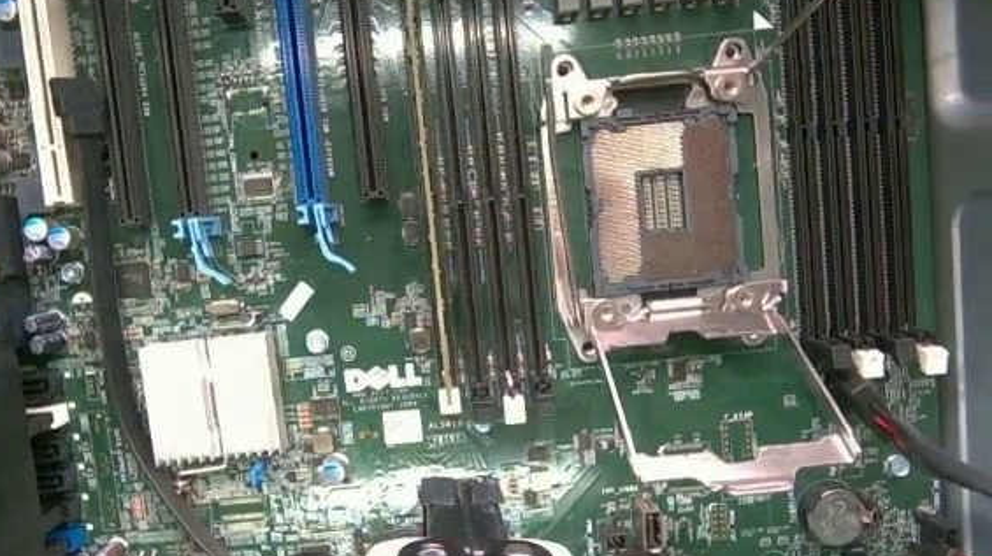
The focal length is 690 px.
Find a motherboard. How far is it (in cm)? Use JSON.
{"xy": [483, 200], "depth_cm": 23.1}
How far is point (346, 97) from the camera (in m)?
0.233
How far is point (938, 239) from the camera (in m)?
0.231
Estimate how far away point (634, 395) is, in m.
0.239
